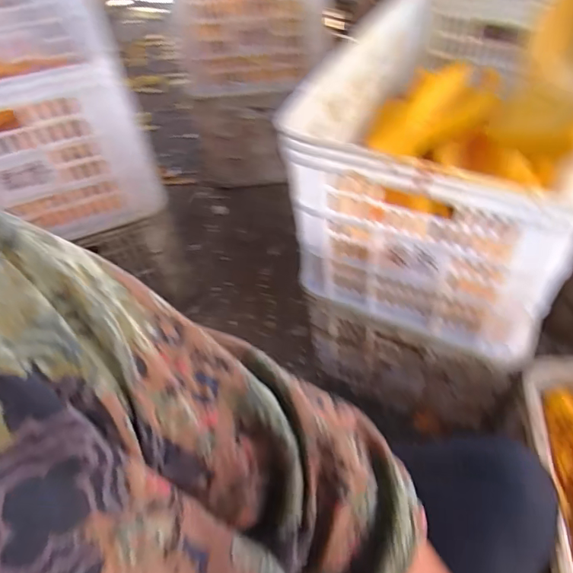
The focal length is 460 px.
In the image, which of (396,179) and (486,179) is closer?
(486,179)

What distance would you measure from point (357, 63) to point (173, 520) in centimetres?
61.8

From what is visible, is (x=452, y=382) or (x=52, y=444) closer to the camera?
(x=52, y=444)

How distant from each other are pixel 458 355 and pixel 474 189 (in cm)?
30.5

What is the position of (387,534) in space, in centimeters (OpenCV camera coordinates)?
(7.0, 16.0, 31.0)

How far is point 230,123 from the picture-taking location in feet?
4.07

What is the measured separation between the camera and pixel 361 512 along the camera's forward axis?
31.4 cm

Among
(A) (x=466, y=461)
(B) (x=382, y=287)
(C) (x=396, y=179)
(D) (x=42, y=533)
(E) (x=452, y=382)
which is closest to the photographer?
(D) (x=42, y=533)

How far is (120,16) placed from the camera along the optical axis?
2.14 metres

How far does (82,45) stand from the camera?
1002 millimetres

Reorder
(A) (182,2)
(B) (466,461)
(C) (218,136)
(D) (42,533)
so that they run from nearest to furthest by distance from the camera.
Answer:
(D) (42,533) → (B) (466,461) → (A) (182,2) → (C) (218,136)

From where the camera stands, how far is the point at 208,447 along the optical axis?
23.8 cm

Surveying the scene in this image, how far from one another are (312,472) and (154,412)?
0.13 m

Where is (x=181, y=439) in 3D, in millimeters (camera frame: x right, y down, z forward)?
(-45, 68, 227)

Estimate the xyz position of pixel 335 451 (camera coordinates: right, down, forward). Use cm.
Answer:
(3.6, 10.6, 31.1)

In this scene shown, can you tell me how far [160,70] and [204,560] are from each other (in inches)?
72.67

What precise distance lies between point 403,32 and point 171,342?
0.75m

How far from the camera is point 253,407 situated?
0.27 metres

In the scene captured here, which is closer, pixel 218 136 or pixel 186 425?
pixel 186 425

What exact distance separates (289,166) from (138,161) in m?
0.41

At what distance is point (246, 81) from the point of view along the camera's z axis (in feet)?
3.60

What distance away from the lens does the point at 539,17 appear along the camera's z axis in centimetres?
69.0

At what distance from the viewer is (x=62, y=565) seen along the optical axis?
0.17 meters
